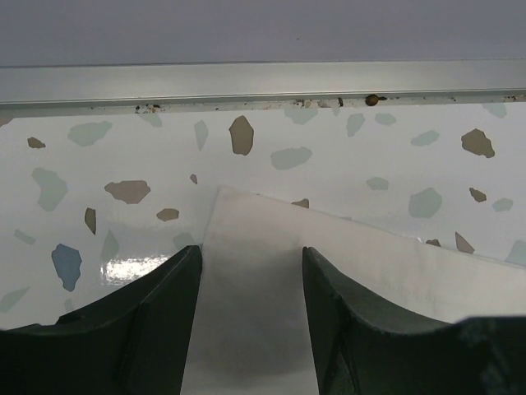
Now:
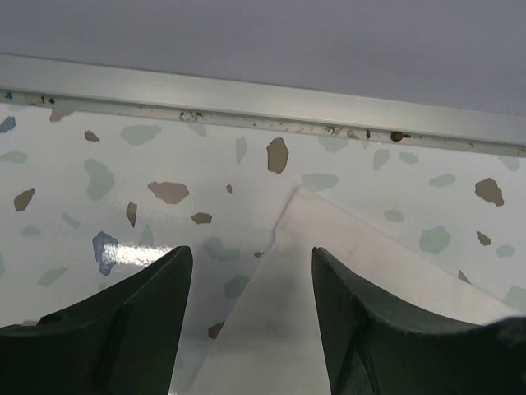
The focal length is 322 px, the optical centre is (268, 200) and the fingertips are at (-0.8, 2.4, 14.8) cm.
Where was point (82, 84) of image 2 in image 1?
[19, 90]
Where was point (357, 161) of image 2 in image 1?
[330, 130]
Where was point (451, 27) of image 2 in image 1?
out of view
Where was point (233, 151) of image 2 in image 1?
[192, 137]
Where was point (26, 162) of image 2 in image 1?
out of view
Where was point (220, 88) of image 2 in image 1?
[174, 74]
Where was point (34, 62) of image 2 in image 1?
out of view
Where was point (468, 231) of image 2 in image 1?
[459, 189]
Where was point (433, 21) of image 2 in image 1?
out of view
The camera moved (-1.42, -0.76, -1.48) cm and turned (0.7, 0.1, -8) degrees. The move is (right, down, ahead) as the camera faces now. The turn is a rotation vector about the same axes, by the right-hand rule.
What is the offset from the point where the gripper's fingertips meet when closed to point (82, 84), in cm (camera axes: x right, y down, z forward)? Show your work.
Same point in image 1: (19, 90)
Lens distortion: small
Corrected for the turn = (19, 90) rotated by (-0.7, -0.1, 8) degrees = (37, 61)
Disparity in x = 37 - 82 = -45 px
Pixels from centre = 37 - 268 = -231 px
Depth = (focal length * move right - pixels from centre * move ahead) / disparity = (322 * (-1.42) - (-231) * (-1.48)) / (-45) = (-457.24 - 341.88) / (-45) = -799.12 / (-45) = 17.8 cm
Right of the camera = (x - centre x) * depth / focal length = (82 - 268) * 17.8 / 322 = -10.3 cm
Down from the camera = (y - centre y) * depth / focal length = (84 - 200) * 17.8 / 322 = -6.4 cm
Offset = (right, down, depth) - fingertips = (-10.3, -6.4, 17.8) - (-0.8, 2.4, 14.8) = (-9.5, -8.8, 3.0) cm
Between the fingers? no
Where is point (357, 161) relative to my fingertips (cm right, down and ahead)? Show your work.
Same point in image 1: (330, 130)
Lens distortion: small
Corrected for the turn = (330, 130) rotated by (-0.7, -0.1, 8) degrees = (338, 143)
Disparity in x = 338 - 357 = -19 px
Pixels from centre = 338 - 268 = 70 px
Depth = (focal length * move right - pixels from centre * move ahead) / disparity = (322 * (-1.42) - 70 * (-1.48)) / (-19) = (-457.24 - (-103.6)) / (-19) = -353.64 / (-19) = 18.6 cm
Right of the camera = (x - centre x) * depth / focal length = (357 - 268) * 18.6 / 322 = 5.1 cm
Down from the camera = (y - centre y) * depth / focal length = (161 - 200) * 18.6 / 322 = -2.3 cm
Offset = (right, down, depth) - fingertips = (5.1, -2.3, 18.6) - (-0.8, 2.4, 14.8) = (5.9, -4.7, 3.8) cm
Between the fingers? no
